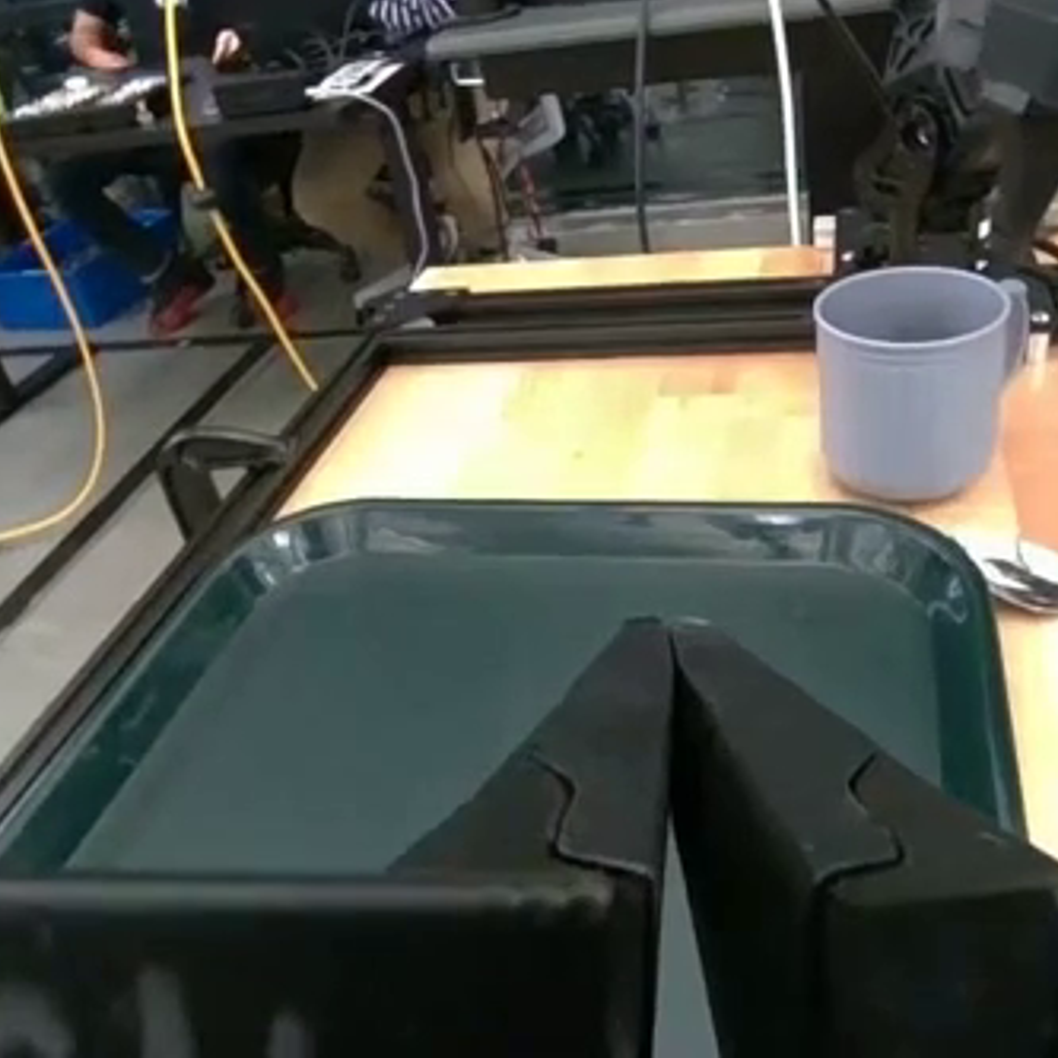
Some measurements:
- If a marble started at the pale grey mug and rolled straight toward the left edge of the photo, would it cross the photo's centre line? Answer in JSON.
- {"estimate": "yes"}
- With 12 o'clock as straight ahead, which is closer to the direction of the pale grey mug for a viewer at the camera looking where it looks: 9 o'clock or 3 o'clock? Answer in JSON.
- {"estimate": "3 o'clock"}
